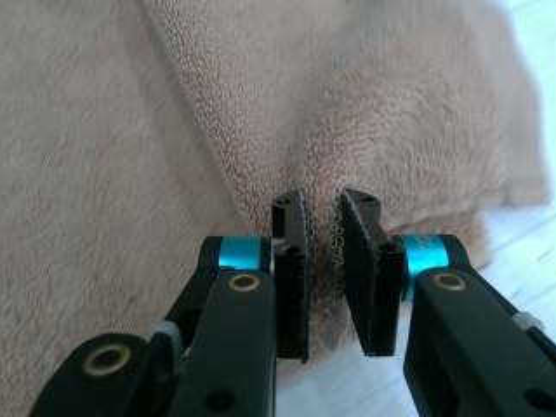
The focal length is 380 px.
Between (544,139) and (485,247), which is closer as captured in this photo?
(485,247)

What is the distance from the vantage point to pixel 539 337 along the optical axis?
0.196ft

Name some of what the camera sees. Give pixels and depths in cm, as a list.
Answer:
- terry cloth (44, 172): 16.3 cm

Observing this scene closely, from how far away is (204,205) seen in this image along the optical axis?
5.91 inches

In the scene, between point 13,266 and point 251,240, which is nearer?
point 251,240

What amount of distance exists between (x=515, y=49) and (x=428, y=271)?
5.90 inches

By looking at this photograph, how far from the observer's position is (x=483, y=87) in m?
0.142

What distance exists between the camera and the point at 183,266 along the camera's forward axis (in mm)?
140

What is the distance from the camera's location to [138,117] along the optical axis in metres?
0.171

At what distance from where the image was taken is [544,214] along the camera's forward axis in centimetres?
13.9

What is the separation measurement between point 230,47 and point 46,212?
10.4 cm

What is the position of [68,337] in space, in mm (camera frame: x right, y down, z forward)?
(-73, 45, 132)

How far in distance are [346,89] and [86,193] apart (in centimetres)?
11.2

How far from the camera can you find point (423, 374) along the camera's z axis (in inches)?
2.65

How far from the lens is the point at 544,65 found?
0.168m

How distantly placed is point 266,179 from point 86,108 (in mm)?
102

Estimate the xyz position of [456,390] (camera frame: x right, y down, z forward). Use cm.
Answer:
(2.5, 2.6, 5.3)

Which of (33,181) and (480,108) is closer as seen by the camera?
(480,108)
